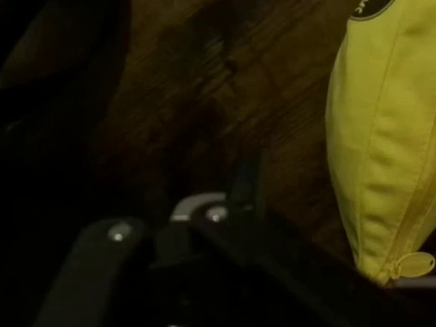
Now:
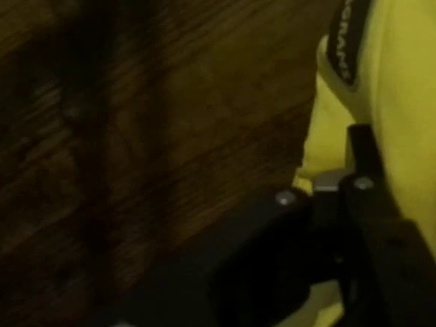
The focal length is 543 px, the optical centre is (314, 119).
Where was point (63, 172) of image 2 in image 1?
[226, 100]
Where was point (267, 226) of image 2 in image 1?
on the gripper
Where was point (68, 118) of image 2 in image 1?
[229, 61]
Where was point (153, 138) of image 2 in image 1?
[287, 70]
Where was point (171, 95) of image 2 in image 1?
[298, 38]
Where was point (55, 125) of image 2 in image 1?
[220, 67]
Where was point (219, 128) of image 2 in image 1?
[332, 59]
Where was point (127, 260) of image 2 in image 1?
[272, 160]
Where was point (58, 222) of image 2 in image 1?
[223, 137]
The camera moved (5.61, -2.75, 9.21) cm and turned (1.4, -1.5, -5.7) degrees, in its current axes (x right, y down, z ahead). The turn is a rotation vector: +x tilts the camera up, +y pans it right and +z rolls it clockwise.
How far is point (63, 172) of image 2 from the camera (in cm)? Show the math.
Match in image 1: (226, 100)
Lens distortion: small
Corrected for the turn = (226, 100) rotated by (-1.4, 1.5, 5.7) degrees = (242, 105)
Shift in x = 242 - 63 = 179 px
Pixels from centre = 242 - 314 = -72 px
Depth = (focal length * move right - pixels from centre * move ahead) / shift = (543 * 5.61 - (-72) * 9.21) / 179 = (3046.23 - (-663.12)) / 179 = 3709.35 / 179 = 20.7 cm
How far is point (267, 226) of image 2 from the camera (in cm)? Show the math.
Match in image 1: it moves with the camera, so can't triangulate
Depth: about 10.9 cm
